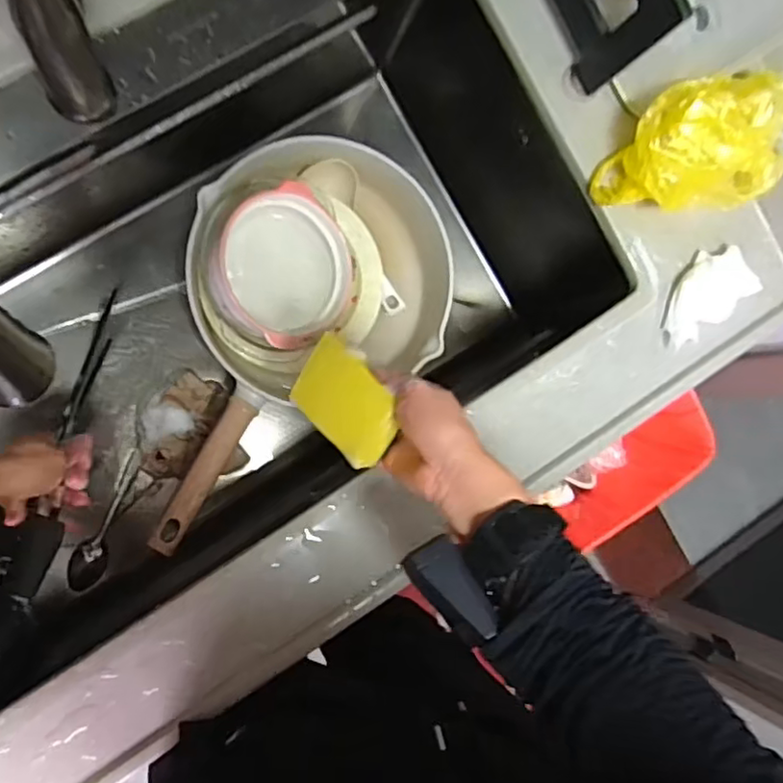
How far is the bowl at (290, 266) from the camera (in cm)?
68.6
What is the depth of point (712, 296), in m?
0.585
